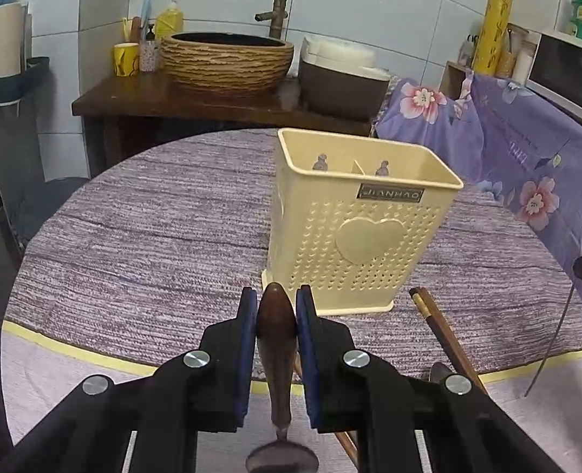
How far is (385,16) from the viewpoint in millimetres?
1031

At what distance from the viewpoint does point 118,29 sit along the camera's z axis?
2.774 ft

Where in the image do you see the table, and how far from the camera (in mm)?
(146, 238), 352 mm

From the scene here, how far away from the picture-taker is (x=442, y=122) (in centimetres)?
81.0

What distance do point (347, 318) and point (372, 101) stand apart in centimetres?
64.8

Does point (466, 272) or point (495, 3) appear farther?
point (495, 3)

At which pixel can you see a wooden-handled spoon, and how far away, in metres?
[276, 336], 0.115 metres

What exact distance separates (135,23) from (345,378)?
123.0 cm

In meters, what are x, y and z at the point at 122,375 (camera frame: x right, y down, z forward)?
(-0.133, 0.114, 0.225)

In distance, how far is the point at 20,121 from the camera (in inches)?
24.83

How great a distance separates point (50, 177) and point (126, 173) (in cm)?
67.0

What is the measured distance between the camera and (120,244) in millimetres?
334

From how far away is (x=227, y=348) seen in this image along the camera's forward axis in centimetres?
8.4

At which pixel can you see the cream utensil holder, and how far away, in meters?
(358, 228), 0.244 meters

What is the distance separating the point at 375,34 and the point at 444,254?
40.81 inches

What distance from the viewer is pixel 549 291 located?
1.239ft

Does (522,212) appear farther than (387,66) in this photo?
No

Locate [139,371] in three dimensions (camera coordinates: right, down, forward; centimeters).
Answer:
(-12.0, 11.1, 23.3)

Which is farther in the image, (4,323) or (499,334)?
(499,334)

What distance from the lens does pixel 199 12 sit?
94.5cm
